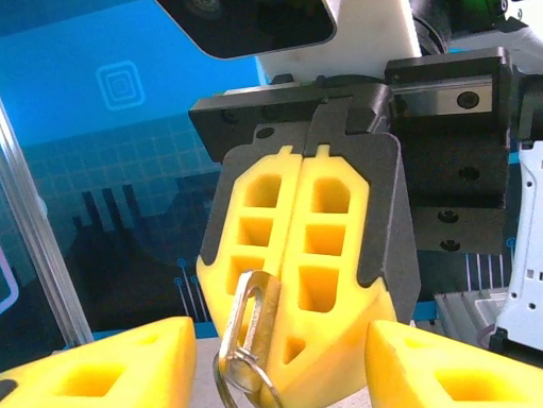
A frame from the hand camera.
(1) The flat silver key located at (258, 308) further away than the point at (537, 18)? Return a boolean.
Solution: False
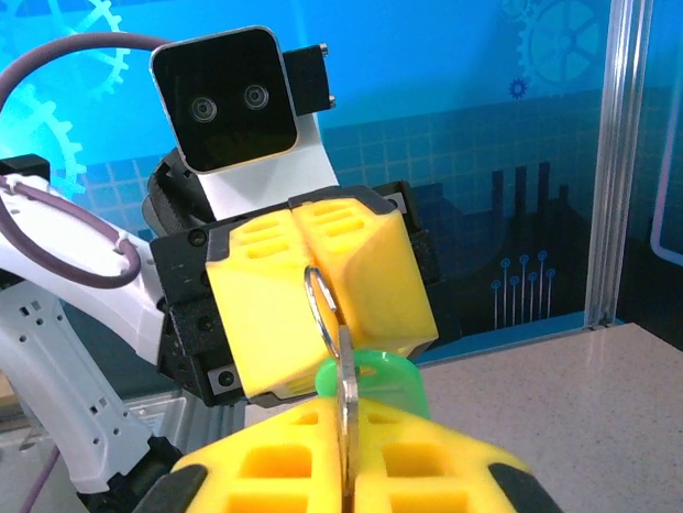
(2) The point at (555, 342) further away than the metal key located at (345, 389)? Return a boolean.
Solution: True
